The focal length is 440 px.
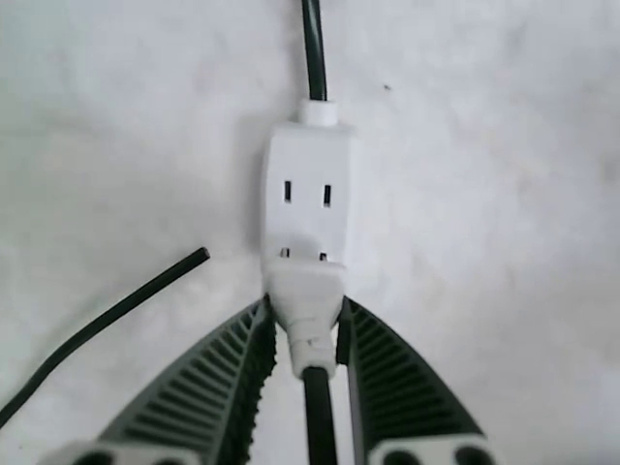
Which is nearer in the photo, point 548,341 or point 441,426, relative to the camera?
point 441,426

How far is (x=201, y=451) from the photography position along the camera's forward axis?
0.257 feet

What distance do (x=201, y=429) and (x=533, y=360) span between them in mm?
174

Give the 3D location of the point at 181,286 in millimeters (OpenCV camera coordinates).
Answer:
(-56, 23, 191)

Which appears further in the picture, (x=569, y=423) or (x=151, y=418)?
(x=569, y=423)

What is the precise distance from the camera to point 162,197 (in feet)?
0.584

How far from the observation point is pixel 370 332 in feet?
0.369

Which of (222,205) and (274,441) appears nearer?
(222,205)

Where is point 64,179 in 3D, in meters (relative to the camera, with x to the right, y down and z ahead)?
(-0.098, -0.022, 0.175)

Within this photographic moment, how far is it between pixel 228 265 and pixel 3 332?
0.349ft

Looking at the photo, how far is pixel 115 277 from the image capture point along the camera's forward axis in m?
0.189

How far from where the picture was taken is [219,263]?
188 mm

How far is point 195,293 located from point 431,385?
0.408ft

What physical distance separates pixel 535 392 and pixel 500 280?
0.063m

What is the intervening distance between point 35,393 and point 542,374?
24.0 centimetres

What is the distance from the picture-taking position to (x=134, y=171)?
0.573ft

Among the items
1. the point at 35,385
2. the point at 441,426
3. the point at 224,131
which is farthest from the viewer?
the point at 35,385

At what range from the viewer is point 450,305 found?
19.6 cm

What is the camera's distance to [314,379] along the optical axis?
10.7 centimetres

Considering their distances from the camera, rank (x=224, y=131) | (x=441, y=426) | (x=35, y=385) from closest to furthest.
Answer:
1. (x=441, y=426)
2. (x=224, y=131)
3. (x=35, y=385)

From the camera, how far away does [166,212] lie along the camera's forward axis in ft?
0.590

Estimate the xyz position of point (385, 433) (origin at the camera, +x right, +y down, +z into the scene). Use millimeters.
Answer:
(14, 38, 83)

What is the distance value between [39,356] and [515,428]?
23.0 centimetres
